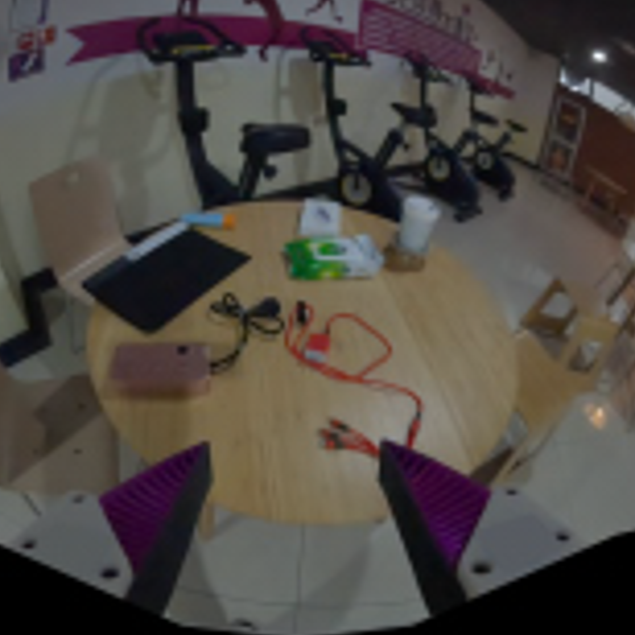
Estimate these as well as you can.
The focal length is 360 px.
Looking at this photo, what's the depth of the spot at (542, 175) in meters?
5.77
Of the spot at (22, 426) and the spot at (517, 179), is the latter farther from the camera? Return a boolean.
true
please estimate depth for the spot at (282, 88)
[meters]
2.15
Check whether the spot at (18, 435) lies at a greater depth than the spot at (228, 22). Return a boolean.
false
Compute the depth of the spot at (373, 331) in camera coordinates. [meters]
0.68
